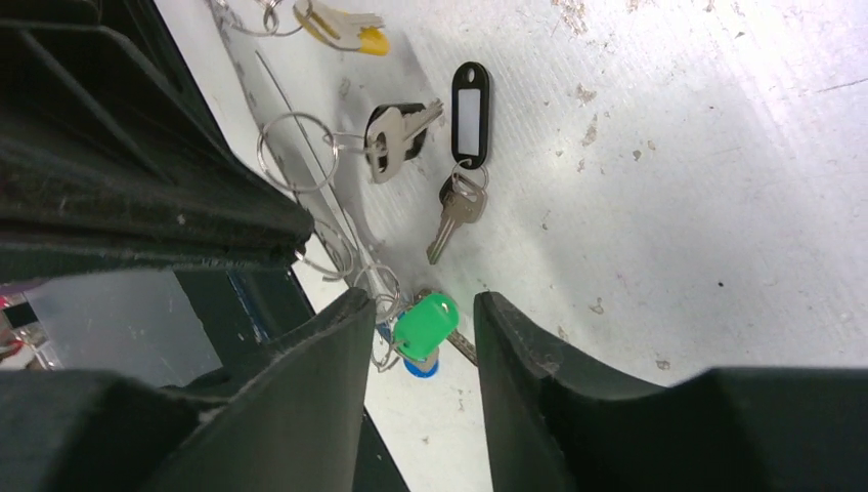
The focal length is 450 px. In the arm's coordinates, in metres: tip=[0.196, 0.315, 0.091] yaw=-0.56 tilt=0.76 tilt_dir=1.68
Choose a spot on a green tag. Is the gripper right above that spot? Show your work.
Green tag: pixel (426, 323)
Where the gripper would land: (510, 239)
Offset right in the image ≈ -0.034 m
Offset up in the image ≈ -0.045 m
Image right, in the arm's axes = (cos(yaw), sin(yaw)) = (cos(-0.56), sin(-0.56)) = (0.847, -0.531)
Image up, in the arm's axes = (-sin(yaw), cos(yaw)) = (0.531, 0.847)
Move = offset right × image right + offset up × image up = -0.034 × (0.847, -0.531) + (-0.045) × (0.531, 0.847) = (-0.053, -0.020) m
New position = tip + move = (0.196, 0.315) + (-0.053, -0.020) = (0.143, 0.295) m
Length of the move = √((-0.053)² + (-0.020)²) = 0.057 m
Lined up (within 0.02 m)? 0.057 ≥ 0.02, so no
